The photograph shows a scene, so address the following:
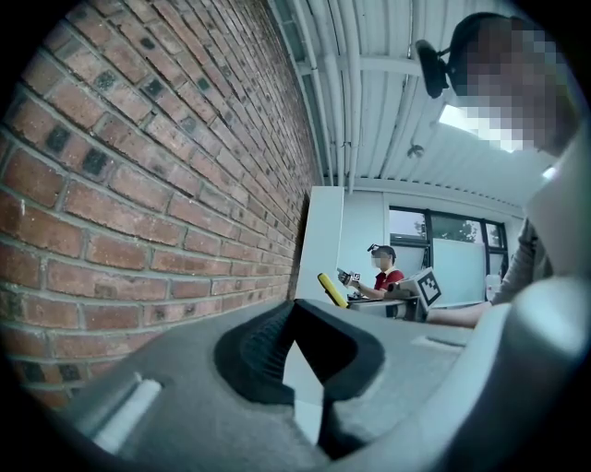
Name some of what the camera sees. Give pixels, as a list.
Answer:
- knife (332,289)

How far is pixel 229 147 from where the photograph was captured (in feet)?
1.132

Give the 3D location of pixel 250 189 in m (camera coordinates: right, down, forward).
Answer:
(-0.161, -0.163, 0.473)

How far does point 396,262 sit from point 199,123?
112.21 inches

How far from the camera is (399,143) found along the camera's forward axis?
53.40 inches

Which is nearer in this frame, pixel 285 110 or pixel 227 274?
pixel 227 274

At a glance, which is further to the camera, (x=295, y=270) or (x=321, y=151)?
(x=321, y=151)

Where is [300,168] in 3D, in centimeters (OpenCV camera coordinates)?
(3.6, -49.0, 96.5)

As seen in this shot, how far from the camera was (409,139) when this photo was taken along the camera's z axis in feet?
4.122

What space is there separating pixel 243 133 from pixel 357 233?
6.915 feet

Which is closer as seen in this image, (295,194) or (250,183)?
(250,183)

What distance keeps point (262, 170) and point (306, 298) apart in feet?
2.700

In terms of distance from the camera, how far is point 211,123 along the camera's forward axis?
0.266 metres

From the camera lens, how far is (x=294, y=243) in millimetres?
1006

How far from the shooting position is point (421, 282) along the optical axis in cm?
18.7

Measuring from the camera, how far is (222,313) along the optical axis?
0.381 m

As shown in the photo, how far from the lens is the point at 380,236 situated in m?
2.017

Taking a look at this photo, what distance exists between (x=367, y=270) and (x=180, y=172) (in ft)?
7.454
